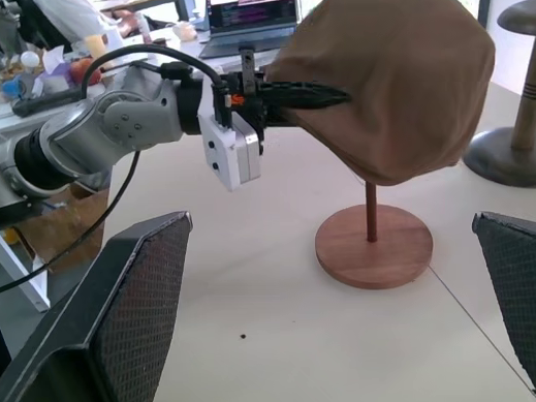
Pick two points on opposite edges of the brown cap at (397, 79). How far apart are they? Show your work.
Actual size ~ 19.0 cm
Edges: (313, 10), (470, 139)
Size in the image = sqrt((470 - 313)**2 + (139 - 10)**2) = 203 px
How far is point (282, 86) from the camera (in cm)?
34.6
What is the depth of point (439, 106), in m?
0.343
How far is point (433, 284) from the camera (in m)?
0.436
